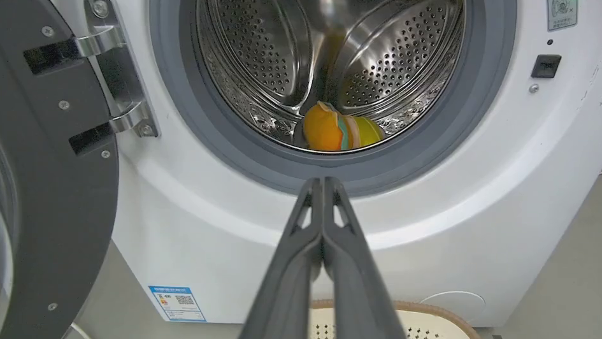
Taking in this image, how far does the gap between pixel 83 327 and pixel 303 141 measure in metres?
0.582

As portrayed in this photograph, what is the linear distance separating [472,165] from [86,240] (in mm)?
430

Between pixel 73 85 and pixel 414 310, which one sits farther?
pixel 414 310

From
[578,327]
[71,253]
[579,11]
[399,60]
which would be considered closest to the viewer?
[579,11]

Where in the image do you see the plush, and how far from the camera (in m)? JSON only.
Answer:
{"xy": [339, 132], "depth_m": 0.463}

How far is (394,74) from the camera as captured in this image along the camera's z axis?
16.05 inches

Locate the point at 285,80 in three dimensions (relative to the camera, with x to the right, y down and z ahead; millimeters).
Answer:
(-21, -123, 449)

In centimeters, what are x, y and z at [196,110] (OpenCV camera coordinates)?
(-11.4, -6.5, 36.3)

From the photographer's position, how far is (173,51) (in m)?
0.331

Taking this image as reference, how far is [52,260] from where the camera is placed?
0.307 metres

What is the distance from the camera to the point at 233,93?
0.438 metres

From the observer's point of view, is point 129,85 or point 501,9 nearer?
point 501,9

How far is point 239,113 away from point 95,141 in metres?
0.178

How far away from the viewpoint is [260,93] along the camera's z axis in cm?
45.2

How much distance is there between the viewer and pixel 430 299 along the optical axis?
0.469m

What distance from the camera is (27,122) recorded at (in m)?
0.273

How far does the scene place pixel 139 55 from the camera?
0.337m

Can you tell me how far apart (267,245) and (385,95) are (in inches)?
10.37
